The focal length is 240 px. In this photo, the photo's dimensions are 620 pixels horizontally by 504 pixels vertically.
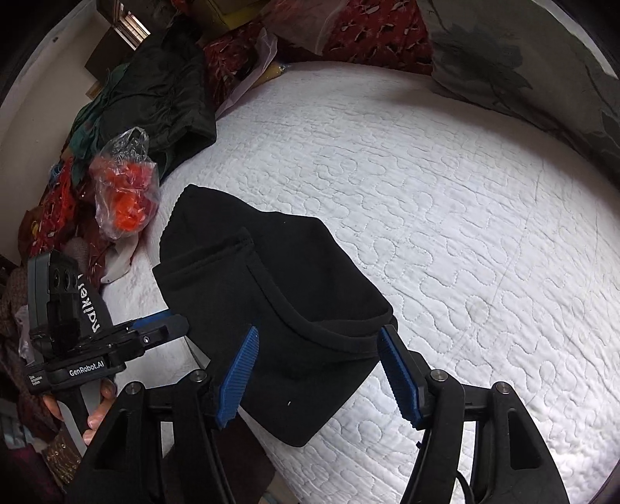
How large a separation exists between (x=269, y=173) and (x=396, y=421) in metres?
0.321

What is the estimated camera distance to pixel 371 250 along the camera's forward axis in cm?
21.0

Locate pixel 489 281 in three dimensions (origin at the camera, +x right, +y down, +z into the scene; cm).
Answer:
(14.3, 1.2, 15.9)

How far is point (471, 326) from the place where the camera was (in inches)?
6.06

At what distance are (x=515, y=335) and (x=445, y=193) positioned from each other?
5.80 inches

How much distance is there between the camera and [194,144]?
432mm

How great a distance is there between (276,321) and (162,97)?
1.981ft

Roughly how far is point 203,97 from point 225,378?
0.598 m

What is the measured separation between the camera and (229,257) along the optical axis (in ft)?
0.690

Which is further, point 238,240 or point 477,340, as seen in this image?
point 238,240

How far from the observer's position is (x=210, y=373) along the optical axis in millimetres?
75

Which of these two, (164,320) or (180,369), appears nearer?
(164,320)

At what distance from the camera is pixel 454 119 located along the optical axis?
234mm

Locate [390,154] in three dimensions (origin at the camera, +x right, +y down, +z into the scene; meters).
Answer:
(0.086, -0.129, 0.244)

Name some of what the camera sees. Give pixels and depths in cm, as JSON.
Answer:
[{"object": "white quilt", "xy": [465, 232], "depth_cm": 18.1}, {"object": "dark green garment", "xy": [154, 92], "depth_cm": 36.2}]

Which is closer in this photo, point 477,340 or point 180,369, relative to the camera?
point 477,340

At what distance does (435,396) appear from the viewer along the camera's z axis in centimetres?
6.5

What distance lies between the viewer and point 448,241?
185 millimetres
